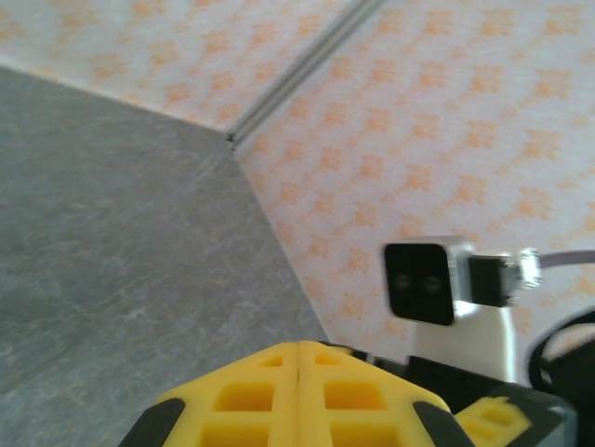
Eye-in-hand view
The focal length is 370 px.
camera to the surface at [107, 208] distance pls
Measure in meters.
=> 0.476 m
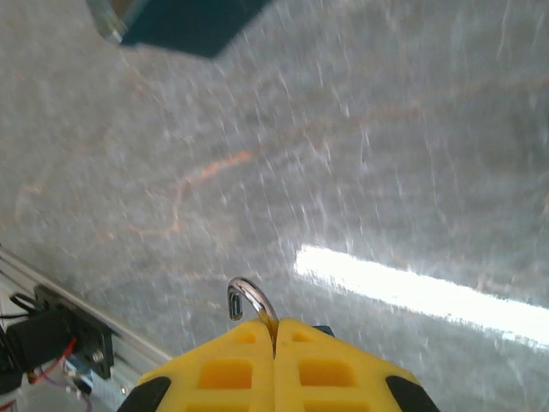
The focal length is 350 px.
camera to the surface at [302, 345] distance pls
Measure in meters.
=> 0.076 m
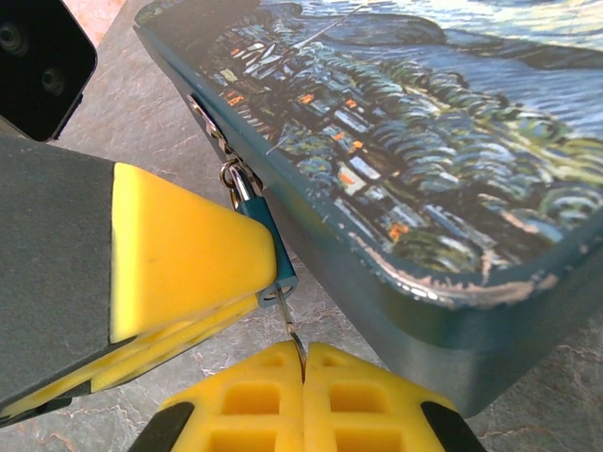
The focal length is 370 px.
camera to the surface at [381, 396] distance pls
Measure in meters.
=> 0.070 m
